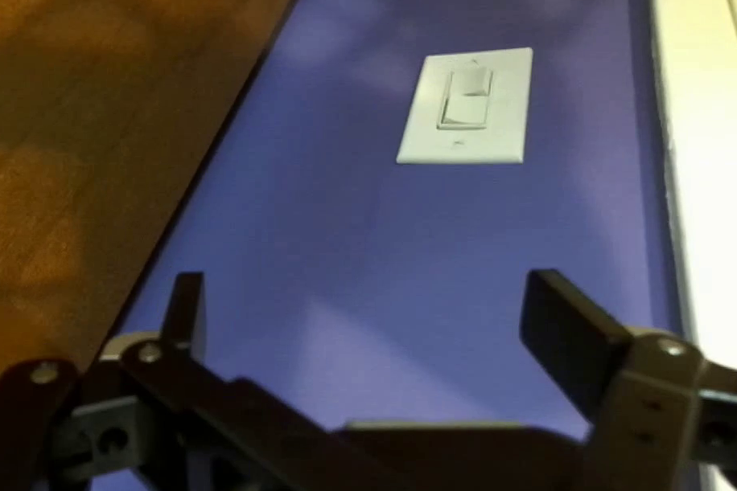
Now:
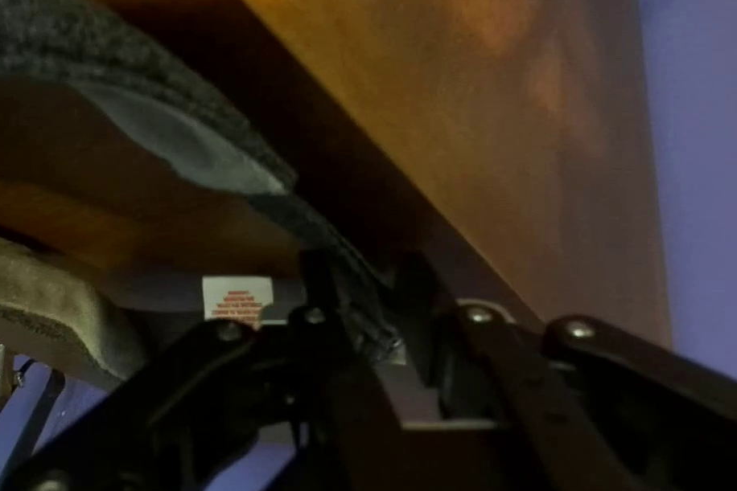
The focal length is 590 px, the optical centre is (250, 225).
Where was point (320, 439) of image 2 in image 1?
on the gripper
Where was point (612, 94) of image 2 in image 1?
[138, 93]
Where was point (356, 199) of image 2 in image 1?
out of view
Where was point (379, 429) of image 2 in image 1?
on the gripper
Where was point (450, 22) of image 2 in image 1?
out of view
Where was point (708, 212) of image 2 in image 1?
[209, 223]
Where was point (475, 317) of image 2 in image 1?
on the gripper
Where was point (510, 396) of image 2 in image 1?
on the gripper
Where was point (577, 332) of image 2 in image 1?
on the gripper
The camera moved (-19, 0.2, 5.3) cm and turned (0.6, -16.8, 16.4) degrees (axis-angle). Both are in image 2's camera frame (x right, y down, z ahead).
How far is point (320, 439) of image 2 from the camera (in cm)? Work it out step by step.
Match in image 1: it moves with the camera, so can't triangulate
Depth ≈ 8.7 cm
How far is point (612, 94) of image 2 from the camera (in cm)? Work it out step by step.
Match in image 1: (138, 93)
Lens distortion: small
Without the rotation = (138, 93) rotated by (-0.6, 16.8, -16.4) degrees = (279, 114)
Shift in x = 279 - 612 = -333 px
Pixels from centre = 279 - 250 = 29 px
Depth = (focal length * move right - pixels from centre * move ahead) / shift = (590 * (-19) - 29 * 5.3) / (-333) = (-11210 - 153.7) / (-333) = -11363.7 / (-333) = 34.1 cm
